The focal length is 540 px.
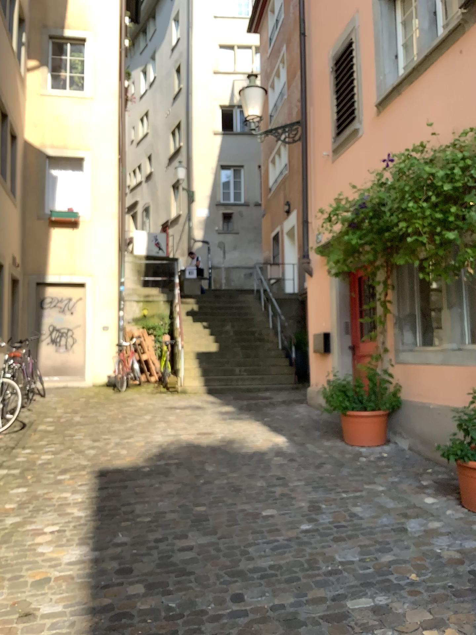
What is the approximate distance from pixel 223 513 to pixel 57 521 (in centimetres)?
111

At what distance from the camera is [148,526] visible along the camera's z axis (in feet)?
11.4

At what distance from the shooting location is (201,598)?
260cm

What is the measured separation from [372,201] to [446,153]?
2.77ft

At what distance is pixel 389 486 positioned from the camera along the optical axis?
4109 millimetres

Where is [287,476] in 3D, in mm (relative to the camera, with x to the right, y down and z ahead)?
(402, 1329, 4449)

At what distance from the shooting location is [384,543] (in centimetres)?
314

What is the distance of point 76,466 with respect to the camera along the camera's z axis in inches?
191

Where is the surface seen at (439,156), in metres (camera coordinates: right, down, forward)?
(1.55, -1.24, 4.18)

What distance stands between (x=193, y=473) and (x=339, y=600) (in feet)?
7.29

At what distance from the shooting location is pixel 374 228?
4.88 metres

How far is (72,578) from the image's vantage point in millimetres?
2820

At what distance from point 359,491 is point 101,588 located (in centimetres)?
206

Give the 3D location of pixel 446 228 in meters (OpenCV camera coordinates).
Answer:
(1.59, -0.67, 4.12)

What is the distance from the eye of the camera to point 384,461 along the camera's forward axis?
15.5 feet

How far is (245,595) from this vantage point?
8.59 ft
